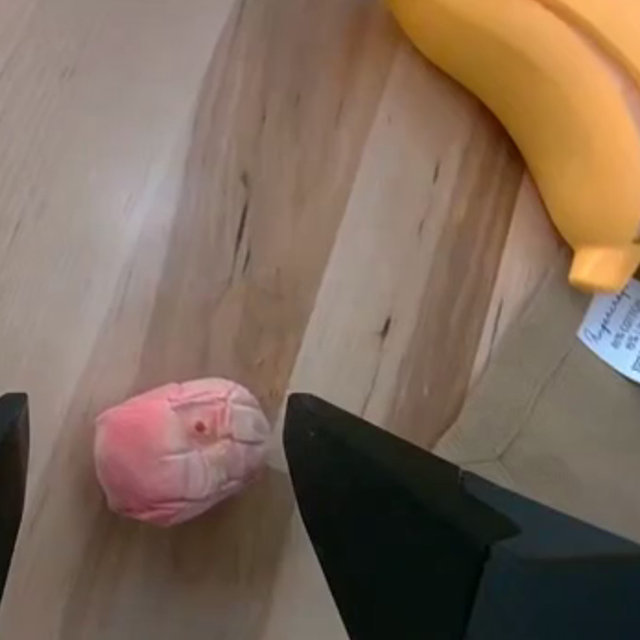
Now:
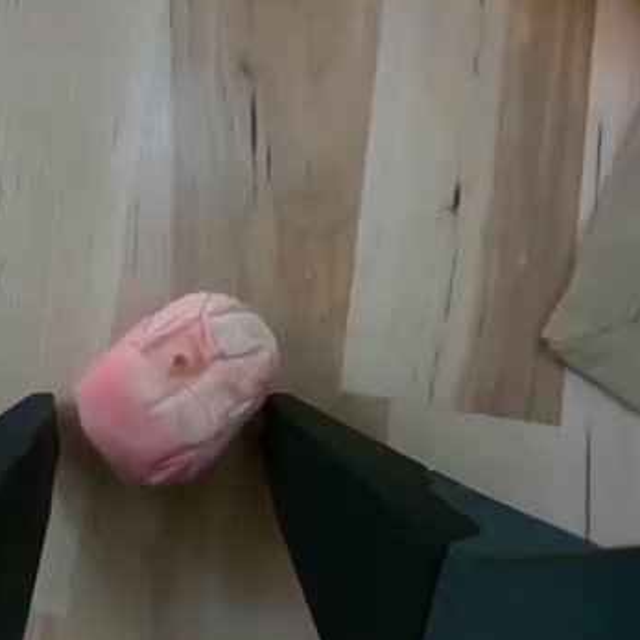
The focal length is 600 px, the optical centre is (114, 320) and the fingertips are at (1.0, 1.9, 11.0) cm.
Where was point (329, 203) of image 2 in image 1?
[287, 306]
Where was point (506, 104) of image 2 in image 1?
[437, 264]
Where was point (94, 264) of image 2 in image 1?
[85, 306]
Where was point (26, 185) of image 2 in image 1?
[44, 224]
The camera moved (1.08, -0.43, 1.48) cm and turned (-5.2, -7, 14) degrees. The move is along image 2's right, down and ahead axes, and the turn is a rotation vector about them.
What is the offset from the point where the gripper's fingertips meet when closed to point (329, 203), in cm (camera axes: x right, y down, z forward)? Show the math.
Match in image 1: (287, 306)
Lens distortion: small
Corrected for the turn = (287, 306) rotated by (5.2, 7, -14) degrees = (355, 197)
Shift in x = 355 - 329 = 26 px
Pixels from centre = 355 - 114 = 241 px
Depth = (focal length · move right - pixels from centre · move ahead) / shift = (600 · 1.08 - 241 · 1.48) / 26 = (648 - 356.68) / 26 = 291.32 / 26 = 11.2 cm
Right of the camera = (x - centre x) · depth / focal length = (329 - 114) · 11.2 / 600 = 4.0 cm
Down from the camera = (y - centre y) · depth / focal length = (203 - 320) · 11.2 / 600 = -2.2 cm
From the fingertips = (right, down, depth) - fingertips = (4.0, -2.2, 11.2) - (1.0, 1.9, 11.0) = (3.0, -4.1, 0.2) cm
Between the fingers? no
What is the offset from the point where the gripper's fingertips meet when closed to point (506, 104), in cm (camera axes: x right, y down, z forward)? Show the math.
Match in image 1: (437, 264)
Lens distortion: small
Corrected for the turn = (437, 264) rotated by (5.2, 7, -14) degrees = (512, 108)
Shift in x = 512 - 506 = 6 px, too small to triangulate
Depth by eye ≈ 11.6 cm
Right of the camera = (x - centre x) · depth / focal length = (506 - 114) · 11.6 / 600 = 7.6 cm
Down from the camera = (y - centre y) · depth / focal length = (104 - 320) · 11.6 / 600 = -4.2 cm
From the fingertips = (right, down, depth) - fingertips = (7.6, -4.2, 11.6) - (1.0, 1.9, 11.0) = (6.6, -6.1, 0.6) cm
Between the fingers? no
